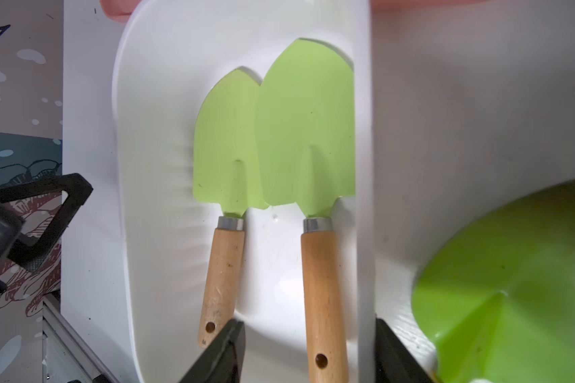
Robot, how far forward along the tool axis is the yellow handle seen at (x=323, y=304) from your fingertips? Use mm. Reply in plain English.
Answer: Close to 25 mm.
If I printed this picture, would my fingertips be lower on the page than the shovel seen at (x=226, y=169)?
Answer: Yes.
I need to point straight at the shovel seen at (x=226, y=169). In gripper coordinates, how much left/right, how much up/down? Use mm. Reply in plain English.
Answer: Move the gripper 56 mm to the left and 33 mm up.
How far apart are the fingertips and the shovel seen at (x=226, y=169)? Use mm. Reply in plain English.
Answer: Approximately 114 mm.
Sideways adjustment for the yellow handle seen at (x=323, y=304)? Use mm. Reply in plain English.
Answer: Best guess: 11 mm to the right.
